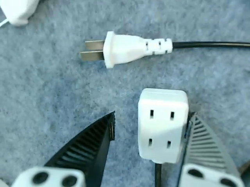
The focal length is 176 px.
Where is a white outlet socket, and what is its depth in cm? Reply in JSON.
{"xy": [162, 129], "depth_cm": 13.0}
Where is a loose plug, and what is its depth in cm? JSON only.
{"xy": [125, 48], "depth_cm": 12.0}
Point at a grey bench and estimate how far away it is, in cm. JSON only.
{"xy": [46, 89], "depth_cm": 16.4}
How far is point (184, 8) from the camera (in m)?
0.112
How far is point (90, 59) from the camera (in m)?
0.132
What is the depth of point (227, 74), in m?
0.117
